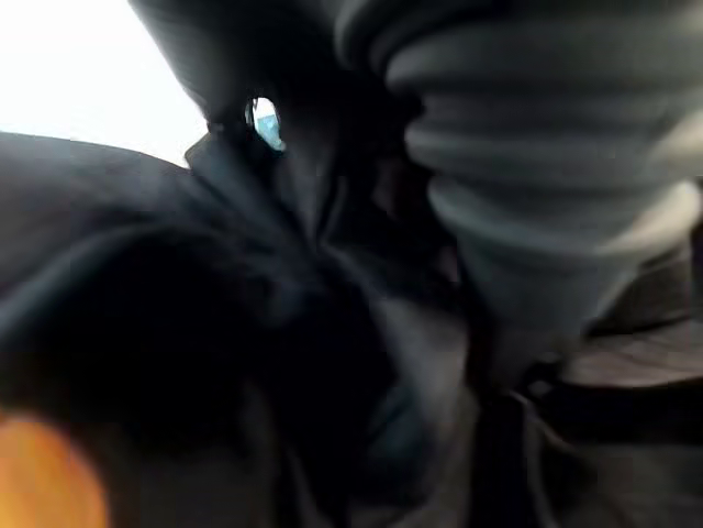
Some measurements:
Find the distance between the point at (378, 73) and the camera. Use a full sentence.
In camera coordinates, the point at (378, 73) has a depth of 0.066 m.
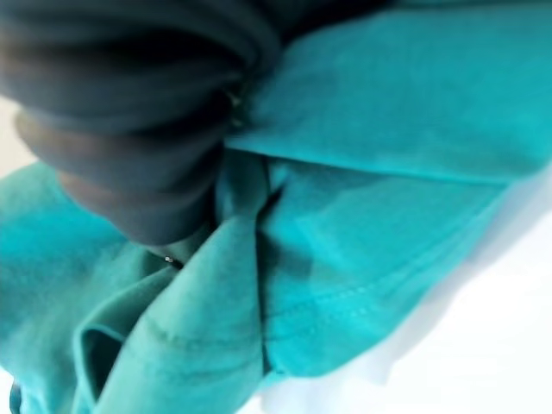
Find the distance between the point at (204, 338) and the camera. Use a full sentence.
In camera coordinates, the point at (204, 338) has a depth of 0.088 m.
